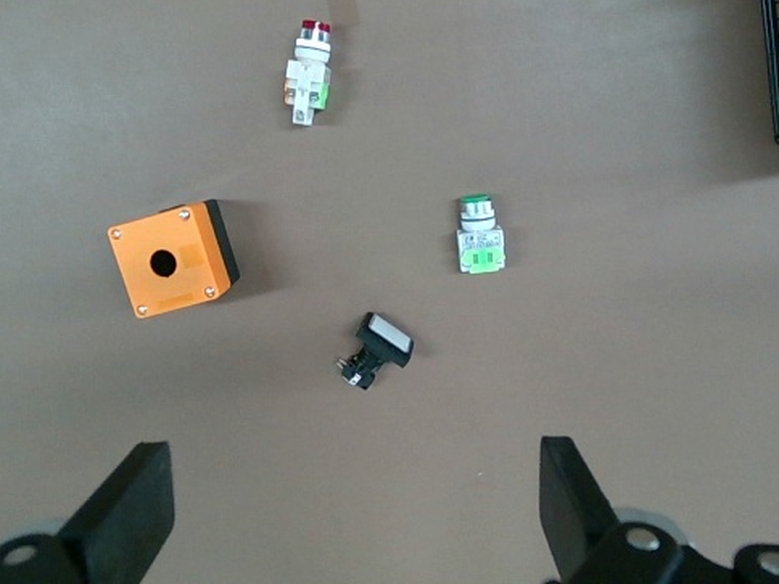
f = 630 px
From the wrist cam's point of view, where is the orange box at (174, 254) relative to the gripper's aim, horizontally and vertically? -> 167 millimetres left; 4 millimetres up
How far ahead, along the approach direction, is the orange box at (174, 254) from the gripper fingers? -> 326 millimetres
